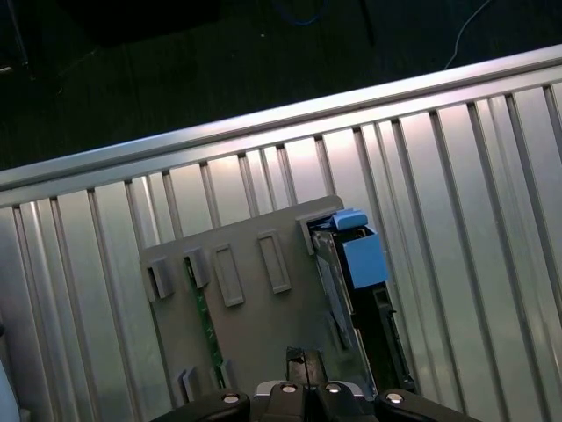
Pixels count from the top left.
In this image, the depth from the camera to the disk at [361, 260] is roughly 18.8 centimeters.
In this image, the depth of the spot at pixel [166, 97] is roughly 116.6 centimeters.
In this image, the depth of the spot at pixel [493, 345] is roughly 34.3 centimeters.
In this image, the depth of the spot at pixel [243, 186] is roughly 34.8 centimeters.
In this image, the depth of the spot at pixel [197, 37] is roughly 116.8 centimeters.
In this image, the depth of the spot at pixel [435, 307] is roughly 34.4 centimeters.
